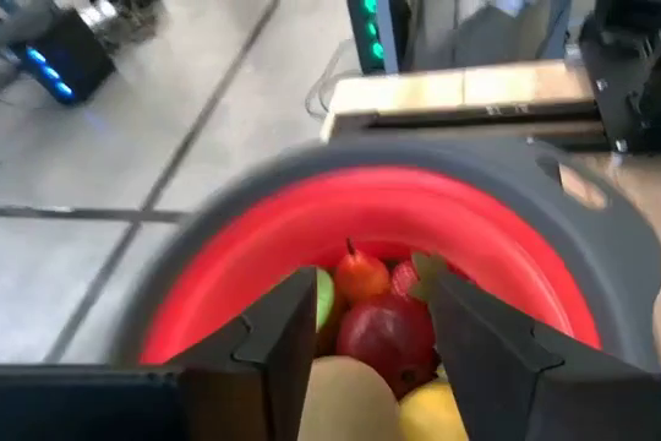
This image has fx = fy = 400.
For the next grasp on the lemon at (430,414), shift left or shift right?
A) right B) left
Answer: A)
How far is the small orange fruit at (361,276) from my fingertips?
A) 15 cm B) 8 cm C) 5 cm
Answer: B)
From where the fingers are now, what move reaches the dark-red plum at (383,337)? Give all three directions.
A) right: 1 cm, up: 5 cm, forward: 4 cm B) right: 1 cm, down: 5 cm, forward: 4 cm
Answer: B)
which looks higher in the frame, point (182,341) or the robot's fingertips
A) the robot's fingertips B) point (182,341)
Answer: A)
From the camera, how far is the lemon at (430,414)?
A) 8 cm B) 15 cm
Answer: B)
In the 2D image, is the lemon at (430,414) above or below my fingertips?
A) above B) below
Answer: B)
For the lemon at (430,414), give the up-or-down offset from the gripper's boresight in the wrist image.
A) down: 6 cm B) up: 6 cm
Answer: A)
